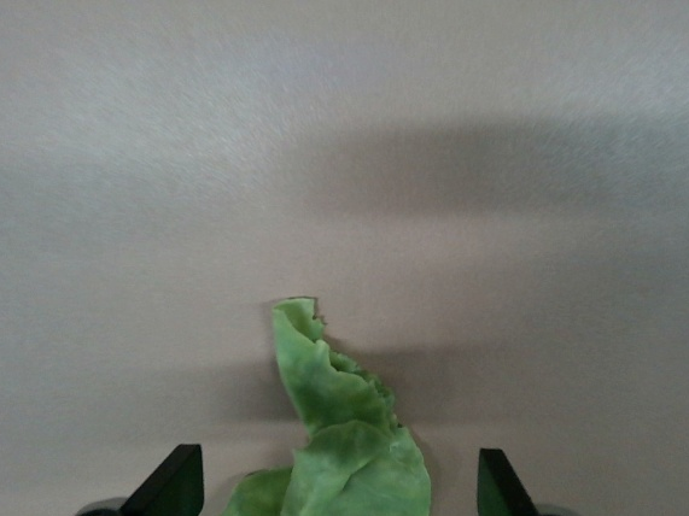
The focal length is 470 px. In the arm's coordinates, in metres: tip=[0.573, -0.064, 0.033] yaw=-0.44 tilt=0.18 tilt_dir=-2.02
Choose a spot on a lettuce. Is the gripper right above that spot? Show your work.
Lettuce: pixel (340, 515)
Where the gripper would land: (344, 441)
Error right in the picture ≈ -0.005 m
Error up in the picture ≈ -0.046 m
Picture right, in the arm's axes = (cos(yaw), sin(yaw)) = (cos(-0.44), sin(-0.44)) = (0.905, -0.426)
Picture up, in the arm's axes = (-sin(yaw), cos(yaw)) = (0.426, 0.905)
Move = error right * picture right + error up * picture up = -0.005 * (0.905, -0.426) + (-0.046) * (0.426, 0.905) = (-0.024, -0.040) m
Target = tip + move = (0.573, -0.064) + (-0.024, -0.040) = (0.549, -0.104) m
Length of the move = sqrt((-0.024)^2 + (-0.040)^2) = 0.047 m
Lined up (within 0.02 m)? 0.047 >= 0.02, so no
